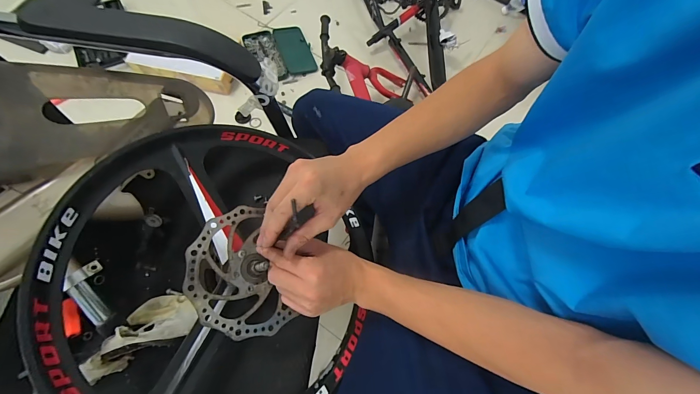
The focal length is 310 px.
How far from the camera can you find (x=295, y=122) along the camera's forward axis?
0.566 m

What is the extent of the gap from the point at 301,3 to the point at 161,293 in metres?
1.356

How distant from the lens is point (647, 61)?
8.01 inches

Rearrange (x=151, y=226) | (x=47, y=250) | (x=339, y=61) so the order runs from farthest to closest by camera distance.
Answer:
1. (x=339, y=61)
2. (x=151, y=226)
3. (x=47, y=250)

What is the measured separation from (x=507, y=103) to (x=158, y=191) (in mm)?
526

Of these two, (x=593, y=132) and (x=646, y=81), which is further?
(x=593, y=132)

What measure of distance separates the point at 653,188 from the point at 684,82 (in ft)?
0.221

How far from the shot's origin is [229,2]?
1.317 meters

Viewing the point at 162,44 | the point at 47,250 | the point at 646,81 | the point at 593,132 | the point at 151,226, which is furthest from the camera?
the point at 151,226

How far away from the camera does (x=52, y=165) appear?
35.1 centimetres

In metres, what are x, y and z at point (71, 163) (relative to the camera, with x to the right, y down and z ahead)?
(-0.330, -0.040, 0.364)

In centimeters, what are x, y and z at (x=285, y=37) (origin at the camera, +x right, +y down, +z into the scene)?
(-26.3, -65.0, 125.6)

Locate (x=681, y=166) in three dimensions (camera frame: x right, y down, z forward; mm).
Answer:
(210, -20, 195)

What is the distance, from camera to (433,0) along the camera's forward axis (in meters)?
1.235

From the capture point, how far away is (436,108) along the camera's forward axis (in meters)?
0.367

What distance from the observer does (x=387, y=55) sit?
4.347 ft

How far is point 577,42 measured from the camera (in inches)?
9.72

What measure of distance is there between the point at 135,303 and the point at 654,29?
0.614 m

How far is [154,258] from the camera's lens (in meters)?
0.469

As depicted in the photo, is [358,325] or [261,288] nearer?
[261,288]

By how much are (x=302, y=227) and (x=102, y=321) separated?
0.960 feet

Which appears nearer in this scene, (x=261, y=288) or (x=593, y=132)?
(x=593, y=132)

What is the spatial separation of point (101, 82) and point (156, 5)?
1249 mm
